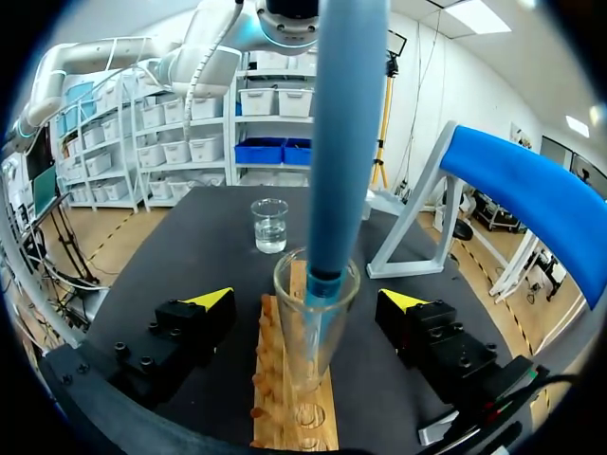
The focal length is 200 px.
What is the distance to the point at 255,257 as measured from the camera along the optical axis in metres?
0.35

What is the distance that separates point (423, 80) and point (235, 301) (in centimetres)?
283.0

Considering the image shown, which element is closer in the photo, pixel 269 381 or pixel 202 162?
pixel 269 381

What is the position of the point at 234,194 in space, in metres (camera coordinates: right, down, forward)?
(-0.219, -0.080, 0.571)

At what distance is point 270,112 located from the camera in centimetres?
148.3

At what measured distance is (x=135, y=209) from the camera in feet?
5.83

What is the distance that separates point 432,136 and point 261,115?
7.065 feet

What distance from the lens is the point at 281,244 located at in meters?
0.36

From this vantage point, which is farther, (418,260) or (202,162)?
(202,162)

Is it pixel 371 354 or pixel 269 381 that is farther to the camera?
pixel 371 354

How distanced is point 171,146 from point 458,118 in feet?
11.68

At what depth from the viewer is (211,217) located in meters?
0.45

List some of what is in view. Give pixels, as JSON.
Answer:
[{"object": "test tube", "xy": [313, 360]}]

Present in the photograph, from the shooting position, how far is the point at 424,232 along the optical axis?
452 mm

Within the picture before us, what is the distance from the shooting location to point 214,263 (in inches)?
12.76

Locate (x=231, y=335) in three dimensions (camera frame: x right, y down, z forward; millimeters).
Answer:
(-97, 146, 213)

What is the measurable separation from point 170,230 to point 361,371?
0.46m

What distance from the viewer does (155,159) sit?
154.7 centimetres
